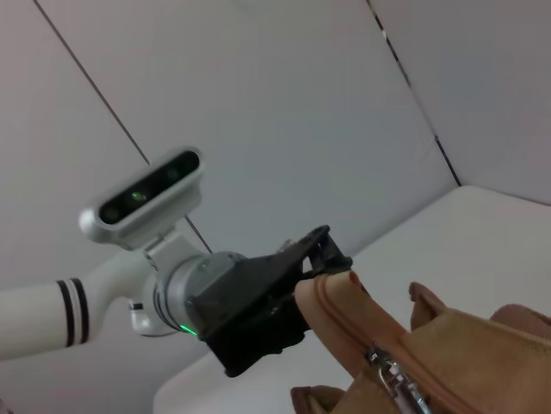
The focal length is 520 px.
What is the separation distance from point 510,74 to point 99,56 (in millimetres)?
539

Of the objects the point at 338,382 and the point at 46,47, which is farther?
the point at 46,47

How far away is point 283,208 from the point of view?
84.4 cm

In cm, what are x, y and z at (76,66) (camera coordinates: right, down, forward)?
(-28.5, -19.6, 73.1)

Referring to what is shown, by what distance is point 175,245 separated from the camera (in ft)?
1.21

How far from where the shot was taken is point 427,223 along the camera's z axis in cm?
83.8

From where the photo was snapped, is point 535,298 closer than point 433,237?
Yes

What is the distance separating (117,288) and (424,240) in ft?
1.65

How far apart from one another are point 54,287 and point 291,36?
517mm

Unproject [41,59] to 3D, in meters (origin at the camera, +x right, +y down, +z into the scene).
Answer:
(-0.327, -0.202, 0.720)

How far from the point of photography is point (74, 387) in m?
0.83

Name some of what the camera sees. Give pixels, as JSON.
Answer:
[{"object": "bag", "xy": [448, 354]}]

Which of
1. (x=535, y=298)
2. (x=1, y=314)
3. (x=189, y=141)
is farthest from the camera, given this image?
(x=189, y=141)

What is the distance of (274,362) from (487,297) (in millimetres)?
297

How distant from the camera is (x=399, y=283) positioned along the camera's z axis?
731mm

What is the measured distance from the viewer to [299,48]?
0.79 m

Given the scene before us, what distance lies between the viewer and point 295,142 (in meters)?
0.82

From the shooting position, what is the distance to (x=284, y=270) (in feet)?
0.90
